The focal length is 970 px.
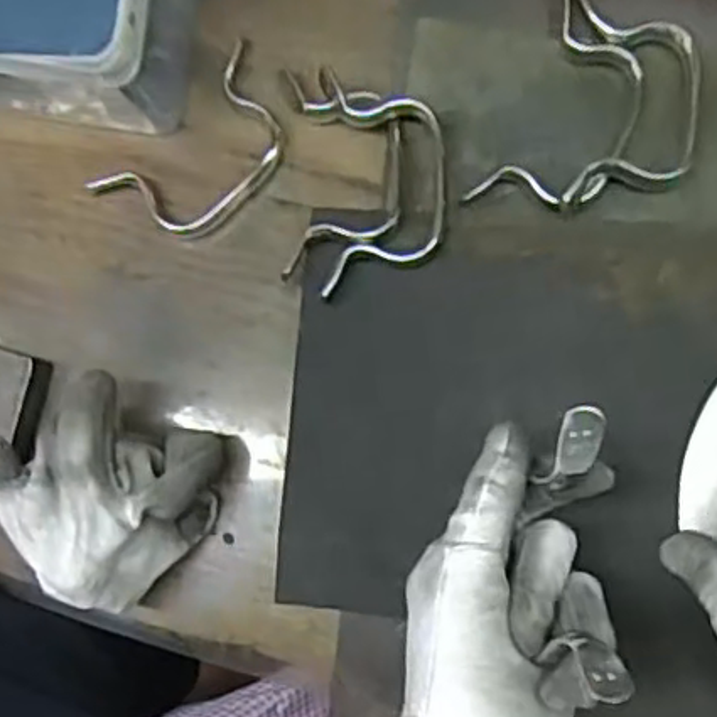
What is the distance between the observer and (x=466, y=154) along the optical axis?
18.09 inches

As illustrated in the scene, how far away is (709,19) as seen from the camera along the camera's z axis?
45.1 centimetres

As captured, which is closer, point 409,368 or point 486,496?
point 486,496

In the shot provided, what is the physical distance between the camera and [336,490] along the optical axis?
1.421 ft

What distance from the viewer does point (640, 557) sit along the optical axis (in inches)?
16.06

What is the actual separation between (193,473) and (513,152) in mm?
203

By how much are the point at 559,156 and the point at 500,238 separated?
0.050 m

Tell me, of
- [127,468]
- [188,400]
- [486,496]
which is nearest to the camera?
[486,496]

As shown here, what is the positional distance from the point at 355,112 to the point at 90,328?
0.520 feet

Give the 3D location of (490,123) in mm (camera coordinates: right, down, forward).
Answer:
(59, -102, 458)

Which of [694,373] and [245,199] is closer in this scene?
[694,373]

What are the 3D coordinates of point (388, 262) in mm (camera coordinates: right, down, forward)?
(13, -39, 434)

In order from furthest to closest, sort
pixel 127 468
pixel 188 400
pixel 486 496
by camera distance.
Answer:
pixel 188 400 → pixel 127 468 → pixel 486 496

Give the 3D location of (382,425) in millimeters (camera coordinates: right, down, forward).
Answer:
(11, 31, 433)

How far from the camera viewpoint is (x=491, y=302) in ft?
1.404

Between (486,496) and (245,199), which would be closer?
(486,496)

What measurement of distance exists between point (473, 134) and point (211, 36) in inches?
5.18

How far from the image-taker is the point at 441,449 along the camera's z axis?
0.428 m

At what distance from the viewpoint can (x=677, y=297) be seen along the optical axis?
0.419 m

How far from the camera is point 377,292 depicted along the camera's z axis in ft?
1.427

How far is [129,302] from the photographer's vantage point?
469mm

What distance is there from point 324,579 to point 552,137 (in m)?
0.222

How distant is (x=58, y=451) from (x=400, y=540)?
0.150m
